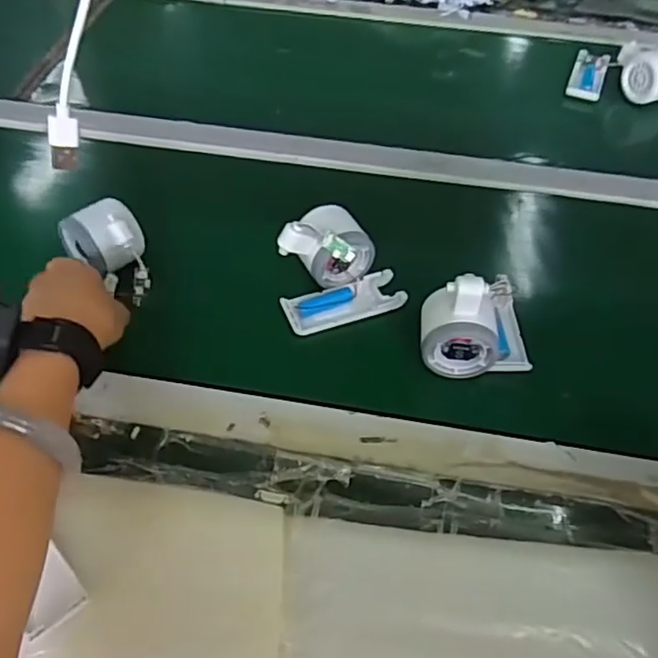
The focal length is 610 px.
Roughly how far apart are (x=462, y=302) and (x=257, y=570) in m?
0.24

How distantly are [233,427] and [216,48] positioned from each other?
0.59m

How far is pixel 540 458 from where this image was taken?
442 mm

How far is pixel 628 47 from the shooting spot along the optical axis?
0.77 m

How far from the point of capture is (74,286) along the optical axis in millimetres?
435

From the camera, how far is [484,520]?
41.5cm

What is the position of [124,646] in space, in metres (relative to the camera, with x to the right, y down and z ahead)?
(-0.121, 0.187, 0.346)

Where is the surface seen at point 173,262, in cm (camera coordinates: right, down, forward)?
(-16.1, -6.8, 62.5)

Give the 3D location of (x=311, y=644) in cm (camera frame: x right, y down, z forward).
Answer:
(-1.1, 19.1, 35.9)

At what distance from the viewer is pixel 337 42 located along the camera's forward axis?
835 mm

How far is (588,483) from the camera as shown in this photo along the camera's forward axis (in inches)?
17.03

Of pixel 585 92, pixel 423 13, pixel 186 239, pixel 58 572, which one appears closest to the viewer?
pixel 58 572

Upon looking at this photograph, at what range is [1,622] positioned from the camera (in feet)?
0.83

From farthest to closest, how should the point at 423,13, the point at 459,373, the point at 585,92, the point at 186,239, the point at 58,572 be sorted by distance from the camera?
the point at 423,13 > the point at 585,92 > the point at 186,239 > the point at 459,373 > the point at 58,572

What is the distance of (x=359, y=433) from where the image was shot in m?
0.45

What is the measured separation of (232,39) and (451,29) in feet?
1.00

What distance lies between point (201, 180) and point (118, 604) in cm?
41.2

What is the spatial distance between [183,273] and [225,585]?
344mm

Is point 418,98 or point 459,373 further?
point 418,98

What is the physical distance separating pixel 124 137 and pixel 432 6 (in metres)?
0.53

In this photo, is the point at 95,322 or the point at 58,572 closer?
the point at 58,572

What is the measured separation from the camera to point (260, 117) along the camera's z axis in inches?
31.90

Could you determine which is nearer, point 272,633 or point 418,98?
point 272,633
